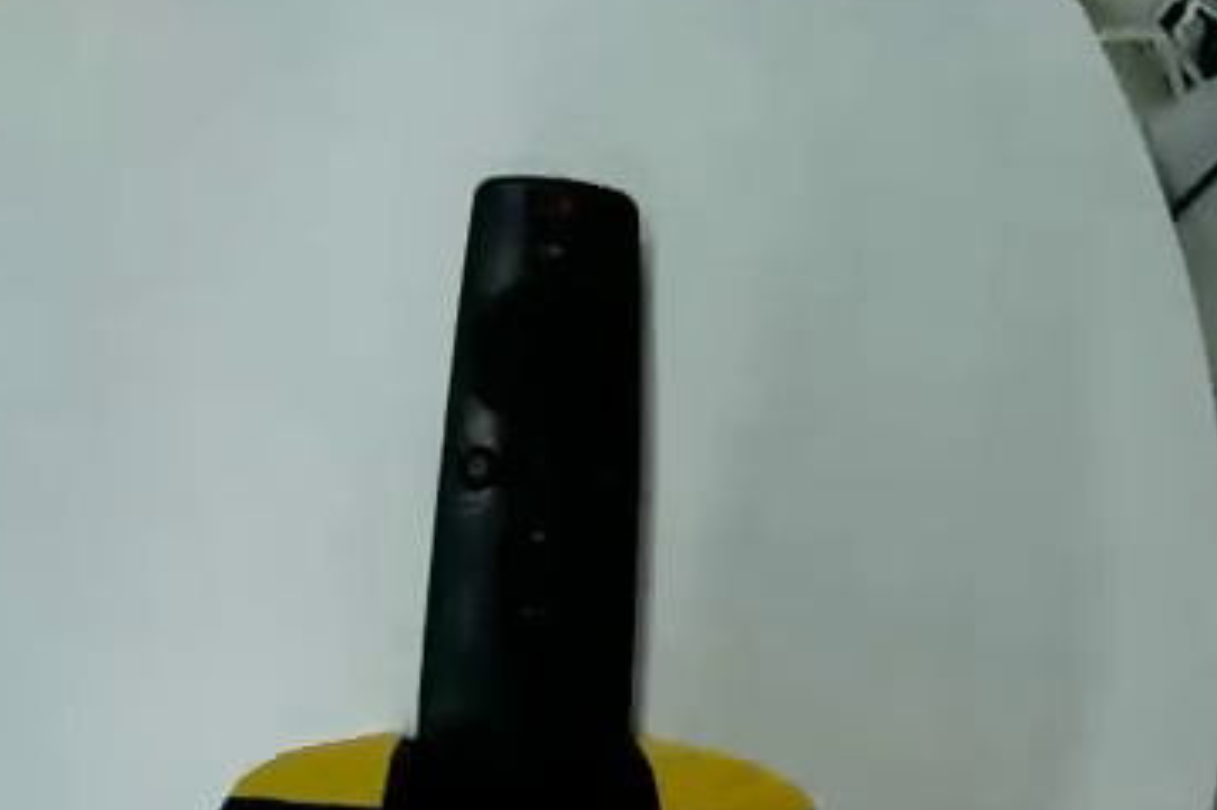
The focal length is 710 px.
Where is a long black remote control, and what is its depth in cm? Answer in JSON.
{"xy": [516, 767], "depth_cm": 10.7}
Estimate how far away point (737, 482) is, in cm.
14.2
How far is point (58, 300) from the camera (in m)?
0.156
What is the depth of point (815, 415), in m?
0.147
